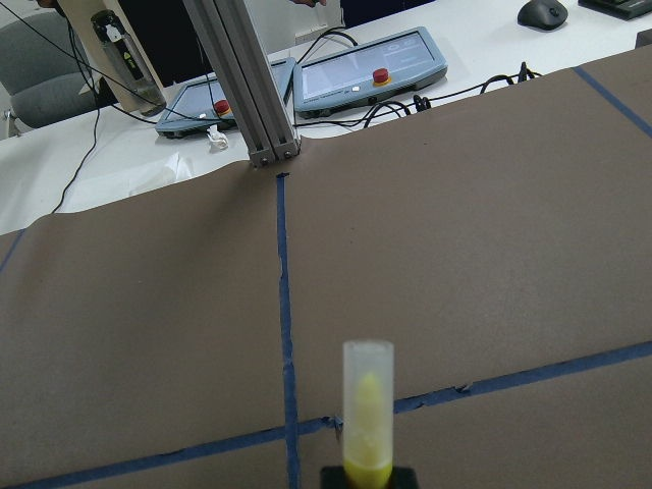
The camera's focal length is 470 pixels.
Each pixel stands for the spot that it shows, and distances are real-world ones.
Can you measure the spot at pixel x=170, y=165 to the spot at pixel x=332, y=274? Roughly is fine. Don't use digits. -> twenty-two inches
I'm trying to tell which is farther from the camera, the spot at pixel x=134, y=442 or the spot at pixel x=514, y=175. -> the spot at pixel x=514, y=175
Estimate how far from the lens the spot at pixel x=252, y=185 is. Roughly is fine. Don't use digits. -> twenty-four inches
Which object lies further away from the lens, the spot at pixel x=4, y=187 or the spot at pixel x=332, y=274? -> the spot at pixel x=4, y=187
how far between the spot at pixel x=4, y=187 and the spot at pixel x=134, y=442
Roughly is fine. Don't use digits. -> thirty-eight inches
Which one is more distant from the lens: the spot at pixel x=634, y=285 or the spot at pixel x=170, y=165? -> the spot at pixel x=170, y=165
